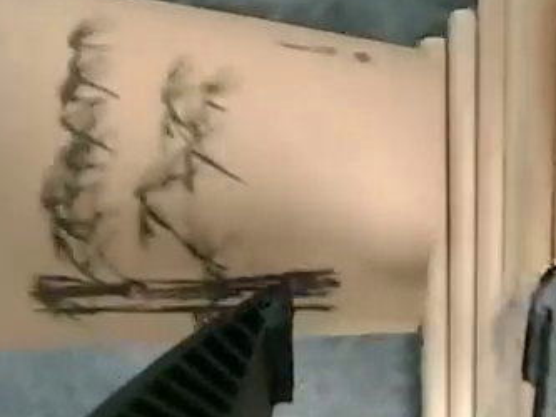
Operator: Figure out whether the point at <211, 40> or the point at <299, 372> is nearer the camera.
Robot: Closer: the point at <211, 40>
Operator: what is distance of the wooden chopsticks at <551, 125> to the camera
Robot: I'd estimate 15.1 centimeters.
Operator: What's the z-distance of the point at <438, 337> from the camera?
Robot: 16.5 centimeters, roughly.
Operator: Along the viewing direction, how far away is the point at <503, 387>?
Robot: Maybe 16.4 centimeters.
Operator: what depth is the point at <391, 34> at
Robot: Somewhere near 15.5 centimeters.
